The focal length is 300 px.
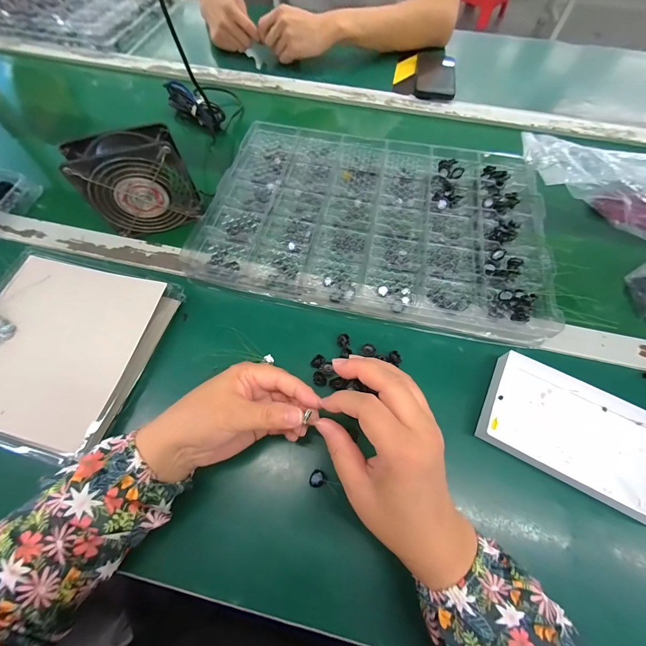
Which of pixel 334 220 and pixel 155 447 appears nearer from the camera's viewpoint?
pixel 155 447

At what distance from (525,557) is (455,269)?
1.005 feet

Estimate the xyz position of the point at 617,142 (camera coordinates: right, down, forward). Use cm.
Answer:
(51.8, -31.5, 54.1)

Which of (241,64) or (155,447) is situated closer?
(155,447)

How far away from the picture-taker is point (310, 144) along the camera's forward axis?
0.501 meters

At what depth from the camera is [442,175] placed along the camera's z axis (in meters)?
0.466

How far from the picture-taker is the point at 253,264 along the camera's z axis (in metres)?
0.378

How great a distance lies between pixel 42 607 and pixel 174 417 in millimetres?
152

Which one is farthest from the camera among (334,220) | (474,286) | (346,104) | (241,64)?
(241,64)

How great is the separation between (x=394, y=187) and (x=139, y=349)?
1.384ft

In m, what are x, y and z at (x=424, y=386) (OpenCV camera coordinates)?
(0.116, 0.073, 0.343)

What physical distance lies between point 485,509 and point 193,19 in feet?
4.165

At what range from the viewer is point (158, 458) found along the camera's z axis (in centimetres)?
22.2

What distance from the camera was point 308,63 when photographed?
0.677 metres

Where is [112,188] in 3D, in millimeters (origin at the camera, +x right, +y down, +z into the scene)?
(-253, -161, 366)

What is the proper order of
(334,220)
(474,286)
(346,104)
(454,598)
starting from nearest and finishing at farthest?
1. (454,598)
2. (474,286)
3. (334,220)
4. (346,104)

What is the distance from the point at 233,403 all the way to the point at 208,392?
2.4cm

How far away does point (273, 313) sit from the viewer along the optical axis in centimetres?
37.7

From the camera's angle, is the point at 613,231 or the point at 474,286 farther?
the point at 613,231

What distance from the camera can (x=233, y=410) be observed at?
213mm

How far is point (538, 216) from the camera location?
416 mm

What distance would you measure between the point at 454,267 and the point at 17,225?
60.9 centimetres

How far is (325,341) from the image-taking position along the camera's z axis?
1.168ft
